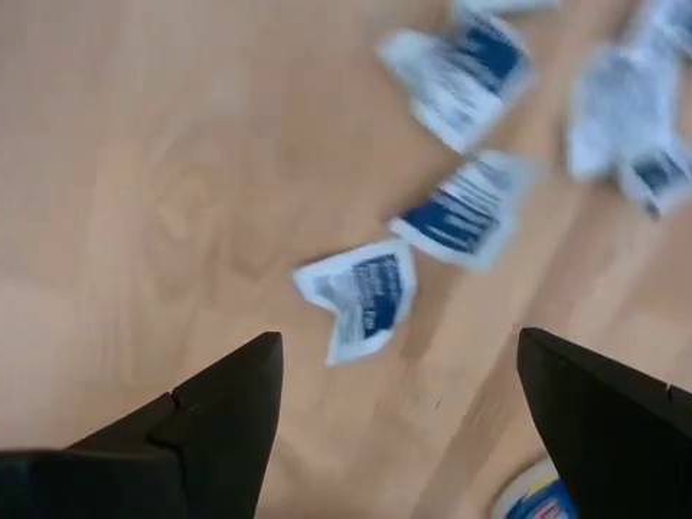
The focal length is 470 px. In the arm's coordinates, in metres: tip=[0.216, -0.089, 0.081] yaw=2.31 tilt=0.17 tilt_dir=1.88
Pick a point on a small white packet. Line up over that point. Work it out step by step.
Small white packet: at (358, 283)
Spot straight below the gripper: (348, 227)
Error right in the image ≈ 0.004 m
Error up in the image ≈ -0.025 m
Image right, in the arm's axes = (cos(yaw), sin(yaw)) = (cos(2.31), sin(2.31)) = (-0.674, 0.739)
Image up, in the arm's axes = (-sin(yaw), cos(yaw)) = (-0.739, -0.674)
Move = error right · image right + error up · image up = 0.004 · (-0.674, 0.739) + (-0.025) · (-0.739, -0.674) = (0.016, 0.020) m
Target = tip + move = (0.216, -0.089) + (0.016, 0.020) = (0.232, -0.069) m
Length of the move = √(0.016² + 0.020²) = 0.026 m
Lined up before moving (within 0.02 m)? 0.026 ≥ 0.02, so no
